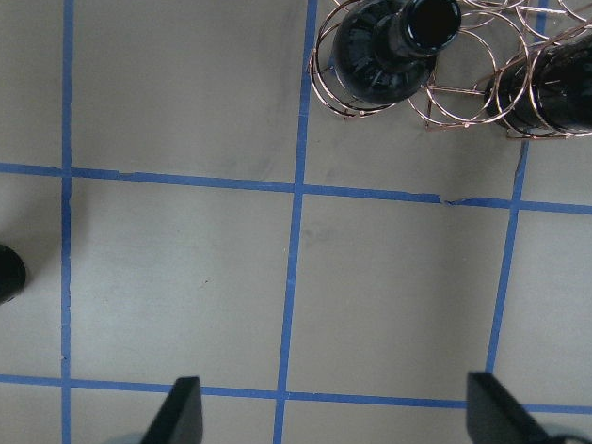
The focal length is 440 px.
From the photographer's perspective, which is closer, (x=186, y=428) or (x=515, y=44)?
(x=186, y=428)

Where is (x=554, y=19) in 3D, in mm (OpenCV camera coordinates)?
(265, -208, 438)

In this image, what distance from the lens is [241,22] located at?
0.436 metres

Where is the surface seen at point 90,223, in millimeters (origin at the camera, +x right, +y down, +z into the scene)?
(-219, 1, 466)

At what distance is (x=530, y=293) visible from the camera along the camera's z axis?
48.5 centimetres

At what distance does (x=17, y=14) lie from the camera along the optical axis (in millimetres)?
432

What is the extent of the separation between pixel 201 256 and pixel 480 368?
1.124 ft

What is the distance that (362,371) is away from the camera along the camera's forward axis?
49.7cm

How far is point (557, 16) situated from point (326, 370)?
450 millimetres

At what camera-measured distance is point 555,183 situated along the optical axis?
1.529 feet

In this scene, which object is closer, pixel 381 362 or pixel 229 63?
pixel 229 63

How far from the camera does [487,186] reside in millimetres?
466

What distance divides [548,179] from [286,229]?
0.945 feet

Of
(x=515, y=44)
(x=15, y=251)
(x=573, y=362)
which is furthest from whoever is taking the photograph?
(x=573, y=362)

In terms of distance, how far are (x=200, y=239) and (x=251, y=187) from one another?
0.261 ft

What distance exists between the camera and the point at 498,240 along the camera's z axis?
1.559ft

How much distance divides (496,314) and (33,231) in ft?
1.695

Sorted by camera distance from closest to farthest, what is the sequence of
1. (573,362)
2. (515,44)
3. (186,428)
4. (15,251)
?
(186,428), (515,44), (15,251), (573,362)

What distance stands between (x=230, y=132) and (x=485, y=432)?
38.0cm

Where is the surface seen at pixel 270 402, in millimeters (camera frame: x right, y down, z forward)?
(-29, 208, 502)

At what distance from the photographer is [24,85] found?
443 mm

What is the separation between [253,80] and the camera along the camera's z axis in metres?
0.445
